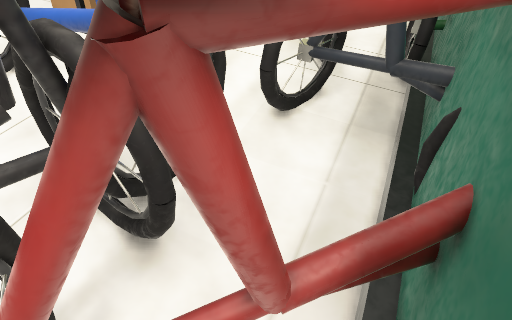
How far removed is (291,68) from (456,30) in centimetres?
89.1

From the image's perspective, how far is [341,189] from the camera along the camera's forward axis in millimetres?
1380

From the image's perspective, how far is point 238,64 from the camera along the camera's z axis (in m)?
2.100

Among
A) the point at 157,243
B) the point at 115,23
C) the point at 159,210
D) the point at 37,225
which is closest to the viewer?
the point at 115,23

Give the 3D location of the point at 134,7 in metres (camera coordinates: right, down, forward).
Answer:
(-0.077, -0.097, 0.220)

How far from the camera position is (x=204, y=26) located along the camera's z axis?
22.4 centimetres

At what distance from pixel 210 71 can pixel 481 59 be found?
0.939 m

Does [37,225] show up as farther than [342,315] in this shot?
No

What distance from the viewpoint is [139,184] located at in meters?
1.203

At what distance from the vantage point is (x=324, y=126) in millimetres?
1686

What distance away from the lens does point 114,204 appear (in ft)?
3.867

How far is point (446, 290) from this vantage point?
624 millimetres

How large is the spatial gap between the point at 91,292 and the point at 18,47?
0.680 metres

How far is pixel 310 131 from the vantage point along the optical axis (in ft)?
5.411

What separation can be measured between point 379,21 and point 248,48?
2.089 meters

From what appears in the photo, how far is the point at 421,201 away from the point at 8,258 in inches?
41.88

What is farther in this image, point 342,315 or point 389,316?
point 342,315

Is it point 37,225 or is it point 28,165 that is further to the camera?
point 28,165

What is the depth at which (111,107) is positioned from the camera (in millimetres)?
244

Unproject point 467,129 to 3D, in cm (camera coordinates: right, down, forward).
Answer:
(50.7, -7.3, 83.4)

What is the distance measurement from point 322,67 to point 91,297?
1481 mm

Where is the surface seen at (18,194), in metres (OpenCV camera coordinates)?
(-0.860, 0.125, 1.258)

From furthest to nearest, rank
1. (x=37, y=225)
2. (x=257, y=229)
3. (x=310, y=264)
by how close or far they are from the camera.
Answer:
(x=310, y=264) > (x=257, y=229) > (x=37, y=225)
